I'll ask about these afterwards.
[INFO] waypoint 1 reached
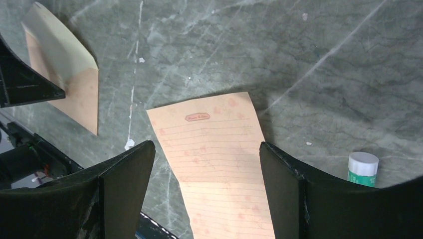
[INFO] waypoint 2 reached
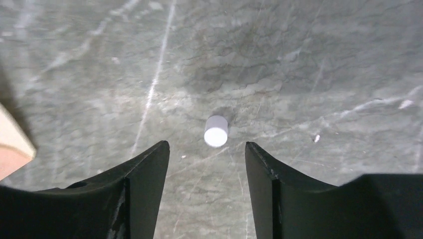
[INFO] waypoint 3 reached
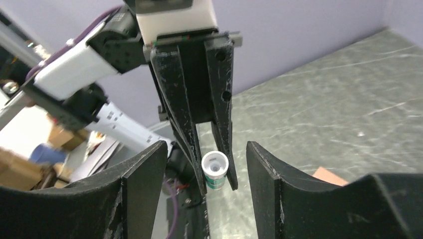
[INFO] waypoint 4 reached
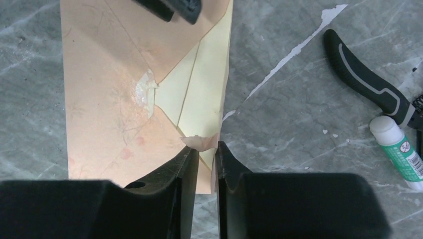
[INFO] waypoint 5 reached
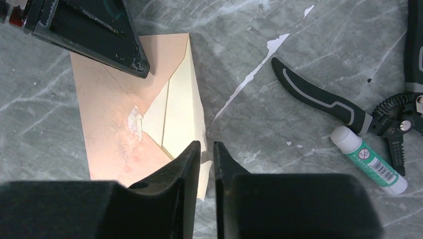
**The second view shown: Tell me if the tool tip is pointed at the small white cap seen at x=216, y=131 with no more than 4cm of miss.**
Yes

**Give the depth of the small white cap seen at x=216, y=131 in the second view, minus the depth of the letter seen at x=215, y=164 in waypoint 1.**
-7.4cm

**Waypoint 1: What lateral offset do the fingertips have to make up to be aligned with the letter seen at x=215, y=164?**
Right 0.5cm

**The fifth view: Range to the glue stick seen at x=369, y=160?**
18.5cm

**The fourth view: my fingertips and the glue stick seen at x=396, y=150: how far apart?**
15.6cm

